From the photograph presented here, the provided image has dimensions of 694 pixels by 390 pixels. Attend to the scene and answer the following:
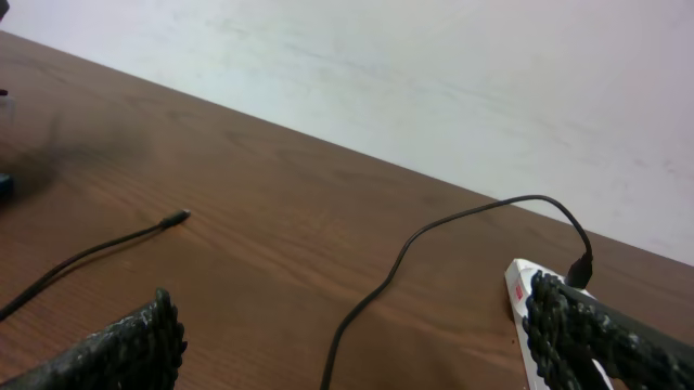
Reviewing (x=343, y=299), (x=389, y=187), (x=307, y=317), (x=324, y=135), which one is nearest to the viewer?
(x=307, y=317)

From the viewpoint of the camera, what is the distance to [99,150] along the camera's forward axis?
1.464 ft

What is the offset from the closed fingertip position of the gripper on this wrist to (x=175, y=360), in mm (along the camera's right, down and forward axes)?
(-46, 11, 1)

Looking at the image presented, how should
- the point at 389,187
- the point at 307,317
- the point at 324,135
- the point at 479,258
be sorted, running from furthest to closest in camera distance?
the point at 324,135 > the point at 389,187 > the point at 479,258 > the point at 307,317

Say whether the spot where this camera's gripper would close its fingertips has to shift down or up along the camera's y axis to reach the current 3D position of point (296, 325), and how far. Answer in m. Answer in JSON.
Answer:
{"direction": "down", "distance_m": 0.075}

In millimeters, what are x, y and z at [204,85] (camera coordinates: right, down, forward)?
(-257, -200, 645)

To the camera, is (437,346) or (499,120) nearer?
(437,346)

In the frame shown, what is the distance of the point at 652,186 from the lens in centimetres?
52.5

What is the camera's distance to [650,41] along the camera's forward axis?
0.457 metres

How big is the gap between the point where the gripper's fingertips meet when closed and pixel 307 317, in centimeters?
22.0

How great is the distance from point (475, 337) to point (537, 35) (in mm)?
418

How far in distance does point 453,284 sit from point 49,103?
0.626m

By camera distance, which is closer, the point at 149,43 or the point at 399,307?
the point at 399,307

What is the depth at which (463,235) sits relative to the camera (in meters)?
0.471

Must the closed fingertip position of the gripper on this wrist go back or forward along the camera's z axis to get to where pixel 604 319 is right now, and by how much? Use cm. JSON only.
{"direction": "back", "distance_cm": 2.4}

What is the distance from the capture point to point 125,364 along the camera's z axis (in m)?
0.075

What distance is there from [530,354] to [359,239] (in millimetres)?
326

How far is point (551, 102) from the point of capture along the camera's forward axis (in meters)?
0.516

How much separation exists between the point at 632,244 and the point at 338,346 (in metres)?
0.555

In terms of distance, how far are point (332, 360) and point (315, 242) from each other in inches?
5.60

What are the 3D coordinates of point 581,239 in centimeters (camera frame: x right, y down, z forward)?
(36.5, 7.2, 53.5)

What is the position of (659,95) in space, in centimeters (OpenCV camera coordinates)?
(43.2, -13.3, 47.6)

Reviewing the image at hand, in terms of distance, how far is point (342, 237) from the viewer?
40.6cm

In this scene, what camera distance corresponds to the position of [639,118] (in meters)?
0.493

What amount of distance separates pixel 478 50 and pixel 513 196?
24.6cm

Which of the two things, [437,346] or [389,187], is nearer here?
[437,346]

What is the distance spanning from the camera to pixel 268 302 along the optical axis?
30.4 cm
